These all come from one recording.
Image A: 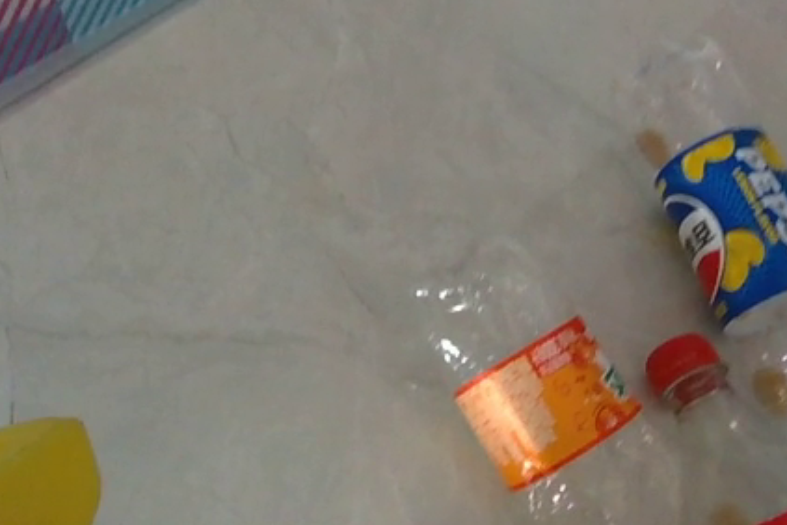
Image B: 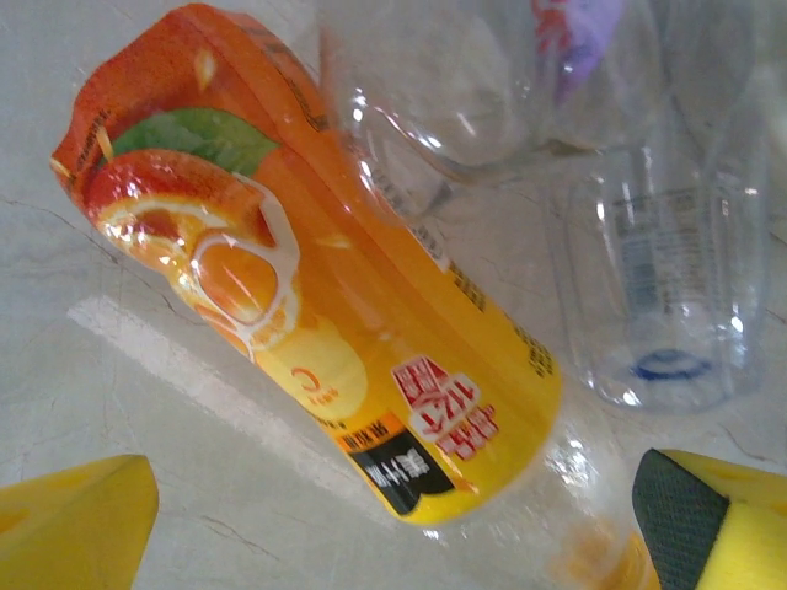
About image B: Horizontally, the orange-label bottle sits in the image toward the left.
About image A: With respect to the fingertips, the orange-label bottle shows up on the right side of the frame.
